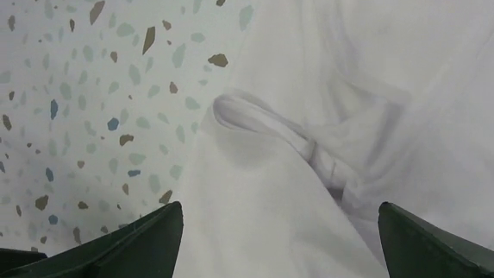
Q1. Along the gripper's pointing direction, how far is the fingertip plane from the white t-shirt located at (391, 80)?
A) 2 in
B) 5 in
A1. B)

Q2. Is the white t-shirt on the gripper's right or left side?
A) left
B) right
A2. B)

